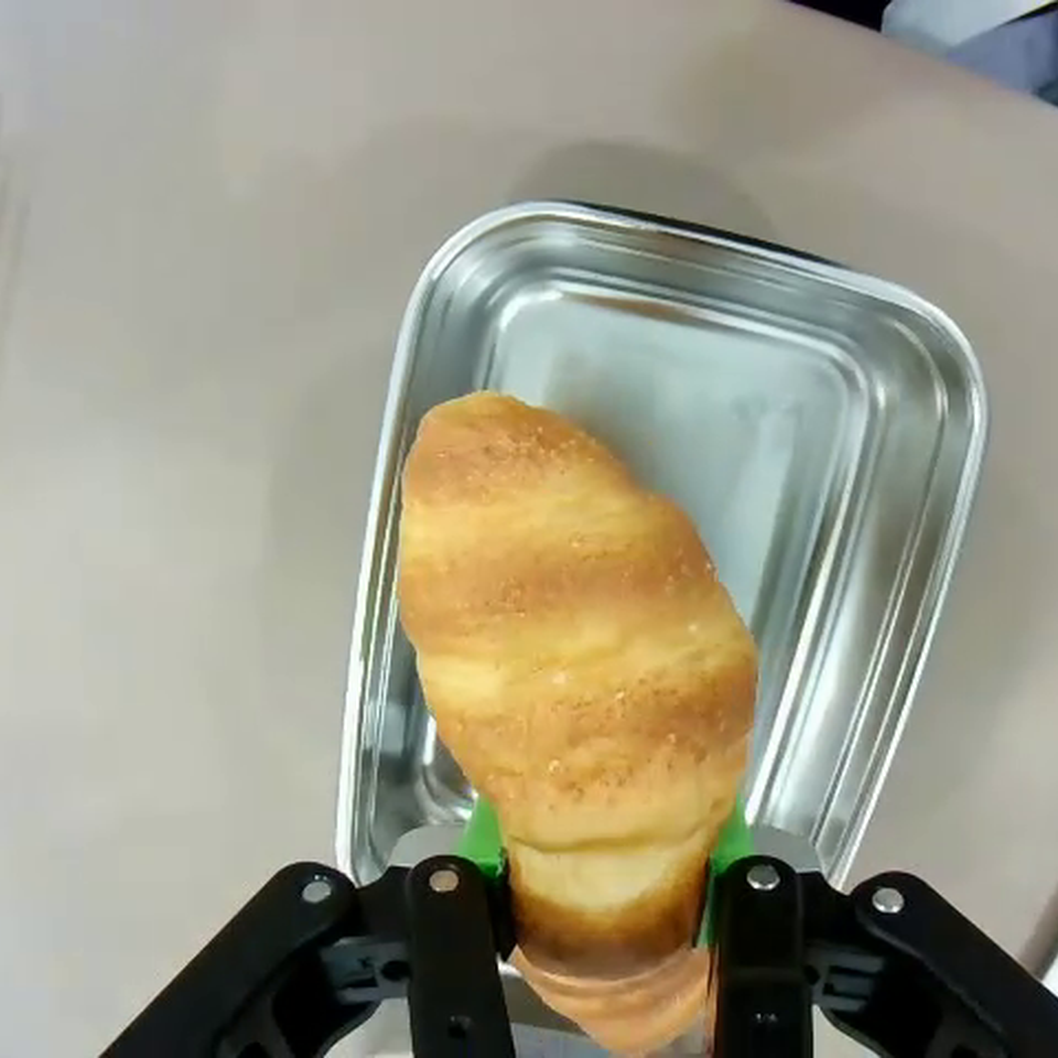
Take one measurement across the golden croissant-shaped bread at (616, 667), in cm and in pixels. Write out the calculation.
Physical size ≈ 4.6 cm
Opposite edges: (442, 734), (738, 621)
Size in the image = sqrt((738 - 442)^2 + (734 - 621)^2) = 317 px
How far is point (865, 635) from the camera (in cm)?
20.0
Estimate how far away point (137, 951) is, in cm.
26.3
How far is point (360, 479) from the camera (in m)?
0.22
